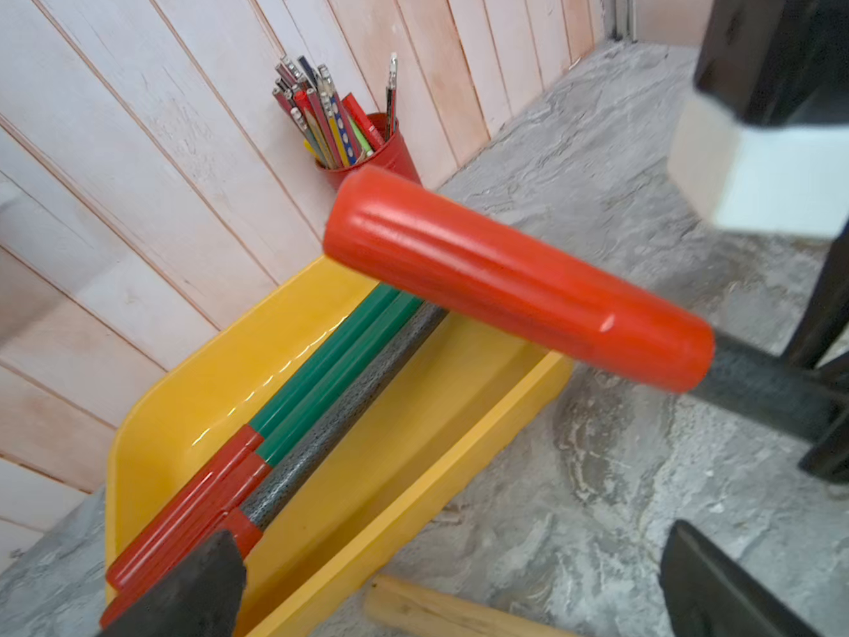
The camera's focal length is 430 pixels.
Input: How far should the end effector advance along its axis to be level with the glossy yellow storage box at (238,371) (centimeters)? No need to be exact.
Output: 27 centimeters
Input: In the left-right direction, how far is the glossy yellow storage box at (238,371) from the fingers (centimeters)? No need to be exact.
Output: 20 centimeters left
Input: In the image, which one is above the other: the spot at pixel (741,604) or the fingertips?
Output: the fingertips
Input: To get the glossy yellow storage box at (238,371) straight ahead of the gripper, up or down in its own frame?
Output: down
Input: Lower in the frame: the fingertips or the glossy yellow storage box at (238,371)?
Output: the fingertips
